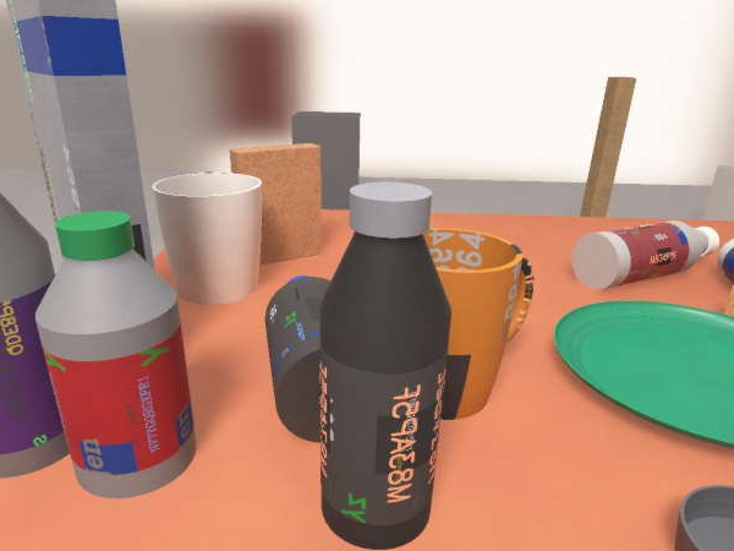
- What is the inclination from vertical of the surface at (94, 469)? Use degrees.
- about 1°
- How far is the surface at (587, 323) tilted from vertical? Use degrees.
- about 63°
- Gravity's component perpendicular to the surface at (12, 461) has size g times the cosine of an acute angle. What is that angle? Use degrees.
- about 90°
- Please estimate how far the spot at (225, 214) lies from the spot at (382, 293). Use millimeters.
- about 264 millimetres
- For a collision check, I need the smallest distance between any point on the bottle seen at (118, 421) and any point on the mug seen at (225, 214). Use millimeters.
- about 150 millimetres
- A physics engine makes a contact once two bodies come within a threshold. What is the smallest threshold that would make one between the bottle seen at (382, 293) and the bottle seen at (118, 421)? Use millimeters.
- about 73 millimetres
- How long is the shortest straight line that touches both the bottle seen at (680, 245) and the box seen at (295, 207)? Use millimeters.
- about 253 millimetres
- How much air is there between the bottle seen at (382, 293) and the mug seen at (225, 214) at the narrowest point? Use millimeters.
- about 218 millimetres
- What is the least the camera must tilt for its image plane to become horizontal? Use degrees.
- about 68°
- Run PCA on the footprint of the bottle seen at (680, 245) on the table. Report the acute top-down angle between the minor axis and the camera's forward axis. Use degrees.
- about 26°
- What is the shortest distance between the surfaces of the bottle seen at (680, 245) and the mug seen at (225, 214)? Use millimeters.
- about 298 millimetres
